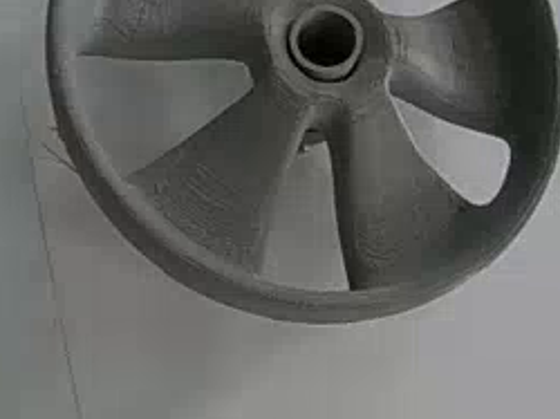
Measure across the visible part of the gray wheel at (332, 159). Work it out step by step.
Actual size ≈ 24.7 cm
Opposite edges: (72, 159), (554, 159)
Apparent size = 554 - 72 = 482 px
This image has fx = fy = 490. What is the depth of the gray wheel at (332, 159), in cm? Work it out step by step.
Depth = focal length × actual size / apparent size = 490 × 24.7 / 482 = 25.1 cm
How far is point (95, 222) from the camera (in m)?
0.360
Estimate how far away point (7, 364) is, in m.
0.349
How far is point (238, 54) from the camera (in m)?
0.267
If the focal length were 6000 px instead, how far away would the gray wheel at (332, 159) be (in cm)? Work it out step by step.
Depth = focal length × actual size / apparent size = 6000 × 24.7 / 482 = 307.5 cm
